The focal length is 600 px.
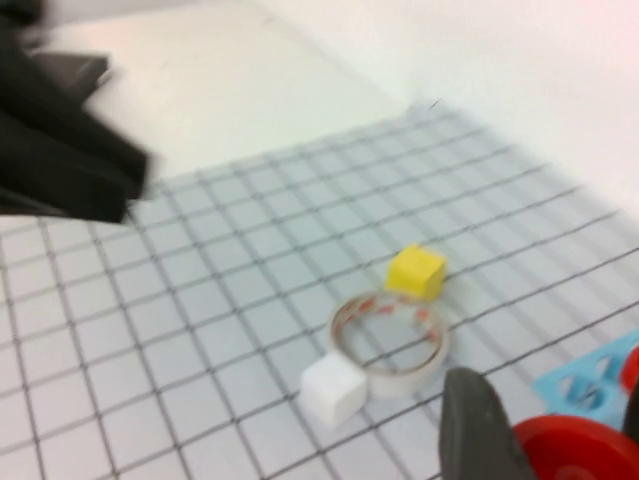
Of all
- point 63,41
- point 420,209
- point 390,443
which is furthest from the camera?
point 63,41

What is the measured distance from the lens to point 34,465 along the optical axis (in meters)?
0.378

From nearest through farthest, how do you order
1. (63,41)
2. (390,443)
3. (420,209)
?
(390,443) < (420,209) < (63,41)

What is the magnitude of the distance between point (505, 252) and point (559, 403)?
203 millimetres

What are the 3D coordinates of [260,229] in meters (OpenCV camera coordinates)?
(-0.048, -0.017, 0.566)

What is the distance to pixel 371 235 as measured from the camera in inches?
22.01

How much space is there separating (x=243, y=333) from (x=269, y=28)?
0.671 metres

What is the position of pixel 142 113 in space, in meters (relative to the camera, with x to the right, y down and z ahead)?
(-0.212, -0.168, 0.759)

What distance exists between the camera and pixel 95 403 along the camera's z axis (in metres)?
0.416

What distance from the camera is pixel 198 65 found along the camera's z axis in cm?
87.3

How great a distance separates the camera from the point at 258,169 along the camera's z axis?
2.125 feet

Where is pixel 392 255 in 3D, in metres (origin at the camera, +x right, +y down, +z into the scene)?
(0.073, 0.007, 0.538)

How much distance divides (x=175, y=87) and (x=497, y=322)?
1.816 feet

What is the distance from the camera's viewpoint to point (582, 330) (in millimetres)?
464

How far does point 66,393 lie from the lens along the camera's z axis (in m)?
0.423

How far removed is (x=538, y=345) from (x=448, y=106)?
35.5cm

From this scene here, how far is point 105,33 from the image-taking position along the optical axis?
97.8 centimetres

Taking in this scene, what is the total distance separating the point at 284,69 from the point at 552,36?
40.5 centimetres

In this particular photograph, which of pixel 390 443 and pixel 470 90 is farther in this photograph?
pixel 470 90

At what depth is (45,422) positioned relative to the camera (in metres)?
0.404

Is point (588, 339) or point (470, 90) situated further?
point (470, 90)

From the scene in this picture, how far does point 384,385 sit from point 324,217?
21.7 centimetres

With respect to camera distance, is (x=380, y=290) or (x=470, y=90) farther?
(x=470, y=90)
